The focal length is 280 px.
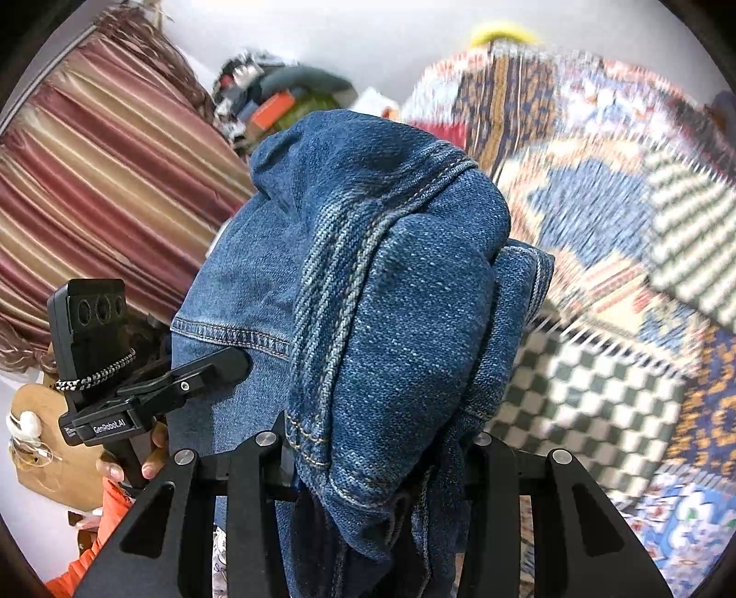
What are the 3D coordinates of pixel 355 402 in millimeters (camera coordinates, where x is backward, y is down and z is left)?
(-65, 22, 4)

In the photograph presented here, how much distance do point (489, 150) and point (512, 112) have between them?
0.090 metres

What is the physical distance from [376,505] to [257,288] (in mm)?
124

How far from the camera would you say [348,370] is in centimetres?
6.7

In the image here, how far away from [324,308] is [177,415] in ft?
0.553

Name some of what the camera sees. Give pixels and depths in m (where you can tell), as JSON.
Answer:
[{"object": "checkered cloth", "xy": [585, 399], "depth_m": 0.155}, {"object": "striped curtain", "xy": [101, 175]}, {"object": "jeans", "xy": [396, 284], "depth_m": 0.066}]

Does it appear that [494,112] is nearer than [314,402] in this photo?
No

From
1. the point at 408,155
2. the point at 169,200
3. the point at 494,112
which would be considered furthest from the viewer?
the point at 169,200

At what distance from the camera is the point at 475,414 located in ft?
0.250

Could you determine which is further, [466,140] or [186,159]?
[186,159]

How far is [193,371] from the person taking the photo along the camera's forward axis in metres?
0.136

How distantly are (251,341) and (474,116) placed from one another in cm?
46.6

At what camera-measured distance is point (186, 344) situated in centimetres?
16.2

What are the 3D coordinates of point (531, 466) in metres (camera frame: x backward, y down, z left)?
(-0.065, 0.047, -0.048)

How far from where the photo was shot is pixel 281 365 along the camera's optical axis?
0.445 feet

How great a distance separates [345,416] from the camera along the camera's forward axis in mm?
66

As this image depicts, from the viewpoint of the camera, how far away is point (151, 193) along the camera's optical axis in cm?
112.1

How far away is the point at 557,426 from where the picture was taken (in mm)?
162
